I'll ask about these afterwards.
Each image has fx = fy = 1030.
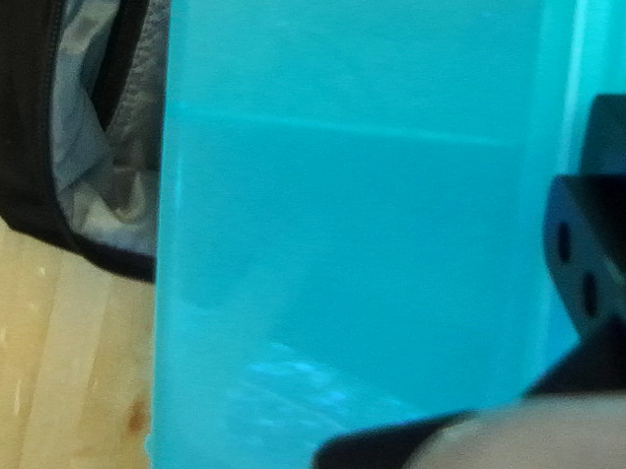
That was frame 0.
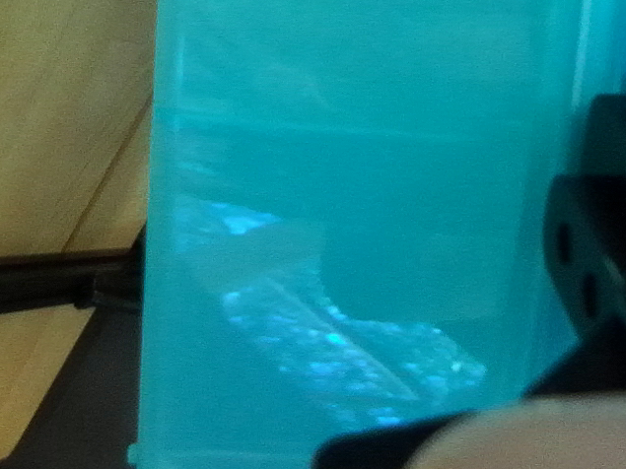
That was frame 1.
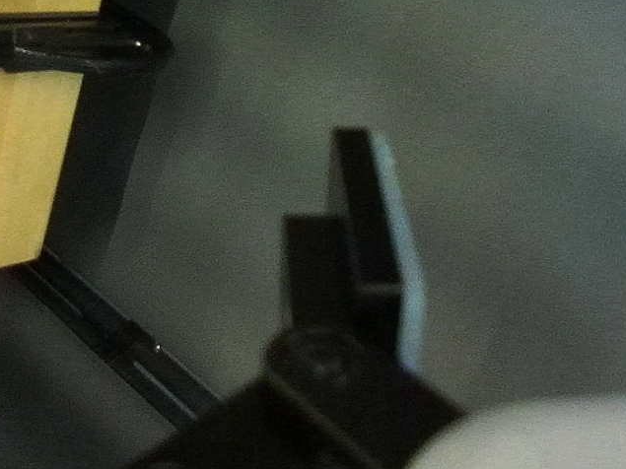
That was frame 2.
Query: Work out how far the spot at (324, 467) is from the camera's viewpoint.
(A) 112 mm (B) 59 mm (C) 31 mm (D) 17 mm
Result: A
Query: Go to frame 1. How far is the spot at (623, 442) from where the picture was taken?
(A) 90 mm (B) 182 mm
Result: A
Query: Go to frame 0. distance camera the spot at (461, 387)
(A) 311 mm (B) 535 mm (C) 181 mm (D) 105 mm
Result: C
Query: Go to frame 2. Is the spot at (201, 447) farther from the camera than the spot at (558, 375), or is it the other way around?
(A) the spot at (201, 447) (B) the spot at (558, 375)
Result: B
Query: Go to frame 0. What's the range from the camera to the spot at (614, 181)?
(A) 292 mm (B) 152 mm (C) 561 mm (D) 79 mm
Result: B
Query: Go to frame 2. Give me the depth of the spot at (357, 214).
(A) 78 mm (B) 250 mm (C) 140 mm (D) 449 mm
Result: C
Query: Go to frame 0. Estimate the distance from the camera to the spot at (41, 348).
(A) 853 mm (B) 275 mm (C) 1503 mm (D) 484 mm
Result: D
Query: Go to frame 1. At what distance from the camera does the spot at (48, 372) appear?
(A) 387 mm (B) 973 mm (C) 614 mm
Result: C
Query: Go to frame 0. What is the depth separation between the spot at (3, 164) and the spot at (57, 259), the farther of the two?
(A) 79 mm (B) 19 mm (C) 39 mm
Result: A
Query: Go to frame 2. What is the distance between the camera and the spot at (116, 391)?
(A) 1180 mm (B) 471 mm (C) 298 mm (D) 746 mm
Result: D
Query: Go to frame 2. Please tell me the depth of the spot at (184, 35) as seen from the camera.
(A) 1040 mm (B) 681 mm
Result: B
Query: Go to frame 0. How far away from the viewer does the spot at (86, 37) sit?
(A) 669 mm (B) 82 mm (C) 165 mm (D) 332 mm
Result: D
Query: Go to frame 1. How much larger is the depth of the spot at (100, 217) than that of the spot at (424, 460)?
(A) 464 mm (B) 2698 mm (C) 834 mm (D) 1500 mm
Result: A
